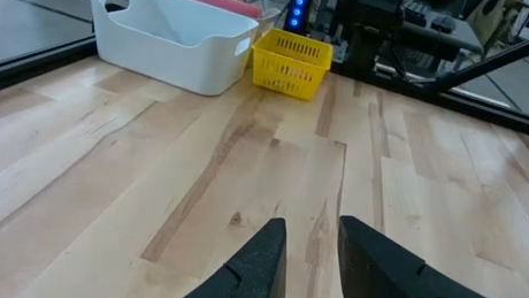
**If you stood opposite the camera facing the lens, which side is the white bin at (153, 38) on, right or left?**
right

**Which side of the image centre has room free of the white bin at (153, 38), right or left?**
right

